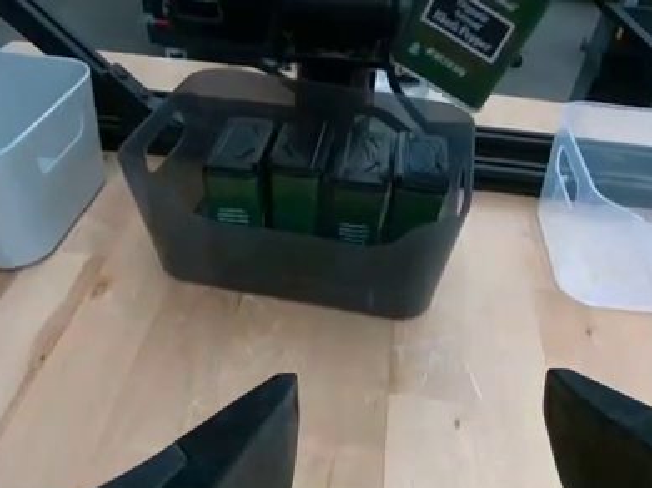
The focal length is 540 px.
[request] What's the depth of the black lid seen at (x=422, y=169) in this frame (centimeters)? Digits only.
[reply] 29.8
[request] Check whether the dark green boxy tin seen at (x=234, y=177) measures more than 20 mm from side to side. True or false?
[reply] true
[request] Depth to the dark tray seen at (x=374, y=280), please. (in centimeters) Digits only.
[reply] 30.9
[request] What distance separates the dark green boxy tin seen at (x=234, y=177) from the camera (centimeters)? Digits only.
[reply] 28.5
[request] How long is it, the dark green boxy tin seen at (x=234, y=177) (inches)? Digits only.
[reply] 2.4
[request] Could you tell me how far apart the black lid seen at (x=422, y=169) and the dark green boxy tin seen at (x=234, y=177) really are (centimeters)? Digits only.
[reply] 10.2
